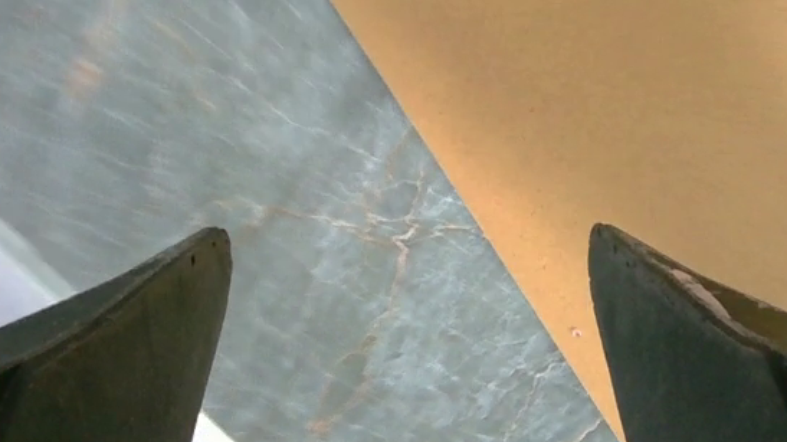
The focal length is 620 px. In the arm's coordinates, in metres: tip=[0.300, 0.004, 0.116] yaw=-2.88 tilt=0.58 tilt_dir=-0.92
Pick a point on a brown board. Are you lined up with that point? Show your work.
Brown board: at (687, 0)
Where the gripper would land: (472, 118)
Error right in the picture ≈ 0.074 m
Error up in the picture ≈ 0.048 m
Picture right, in the arm's axes = (cos(yaw), sin(yaw)) = (cos(-2.88), sin(-2.88)) = (-0.966, -0.259)
Picture up, in the arm's axes = (-sin(yaw), cos(yaw)) = (0.259, -0.966)
Move = error right × picture right + error up × picture up = 0.074 × (-0.966, -0.259) + 0.048 × (0.259, -0.966) = (-0.059, -0.066) m
Target = tip + move = (0.300, 0.004) + (-0.059, -0.066) = (0.241, -0.062) m
Distance to move = √((-0.059)² + (-0.066)²) = 0.089 m
Lined up (within 0.02 m)? 0.089 ≥ 0.02, so no
